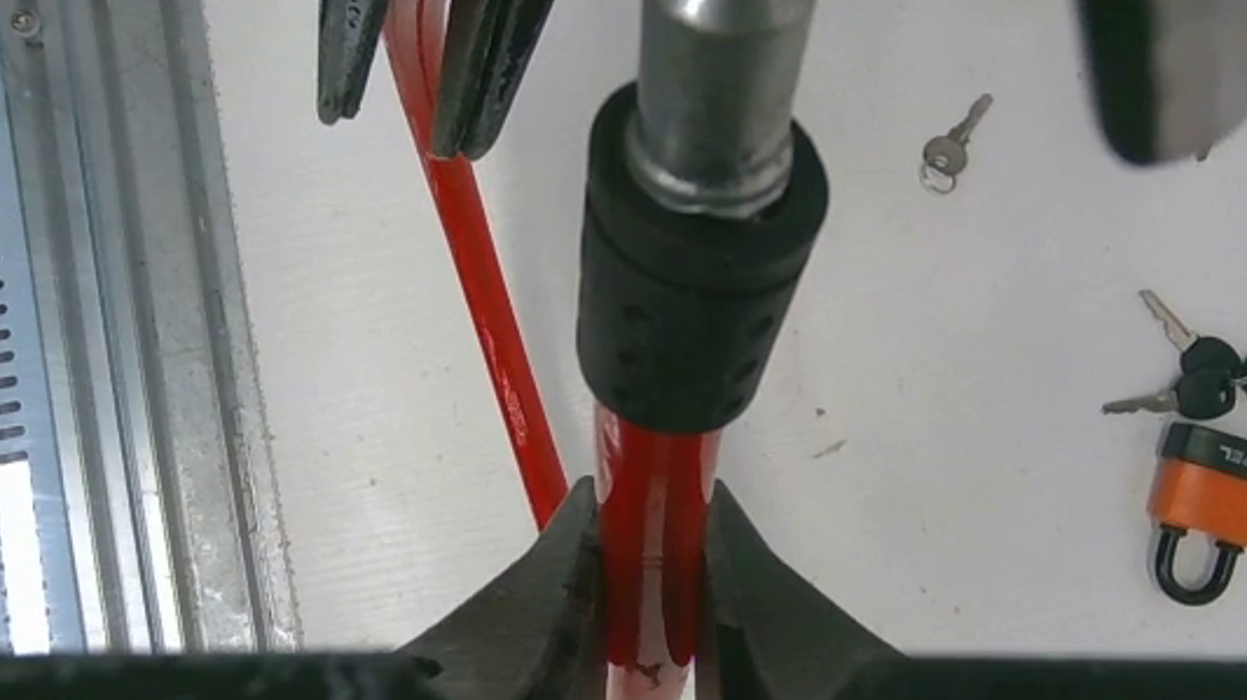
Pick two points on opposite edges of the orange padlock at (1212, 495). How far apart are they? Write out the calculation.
Real size ≈ 7.1 cm
Opposite edges: (1178, 599), (1232, 437)
Size in the image = √((1232 − 1178)² + (599 − 437)²) = 171 px
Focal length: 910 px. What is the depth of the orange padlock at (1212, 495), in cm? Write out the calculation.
Depth = focal length × real size ÷ size in the image = 910 × 7.1 ÷ 171 = 37.8 cm
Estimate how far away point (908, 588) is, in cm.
38.3
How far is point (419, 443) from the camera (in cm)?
38.4
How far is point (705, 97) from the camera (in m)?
0.062
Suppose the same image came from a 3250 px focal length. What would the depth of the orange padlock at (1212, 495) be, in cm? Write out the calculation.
Depth = focal length × real size ÷ size in the image = 3250 × 7.1 ÷ 171 = 134.9 cm
